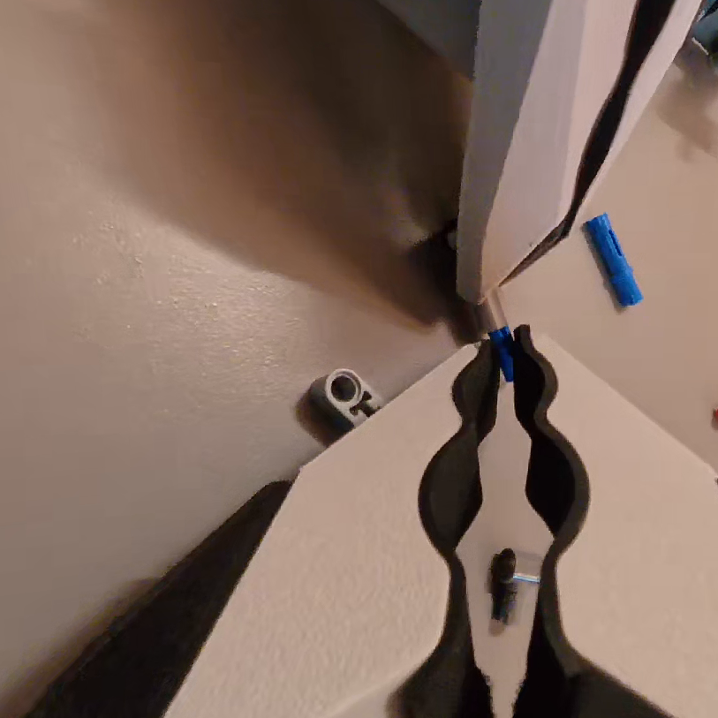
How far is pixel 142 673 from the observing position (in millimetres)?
73

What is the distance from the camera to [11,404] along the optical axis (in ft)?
0.397

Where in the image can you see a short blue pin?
(503, 355)

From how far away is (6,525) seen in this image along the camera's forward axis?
0.118 metres

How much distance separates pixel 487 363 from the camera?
12.1 centimetres

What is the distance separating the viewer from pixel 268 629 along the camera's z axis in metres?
0.075
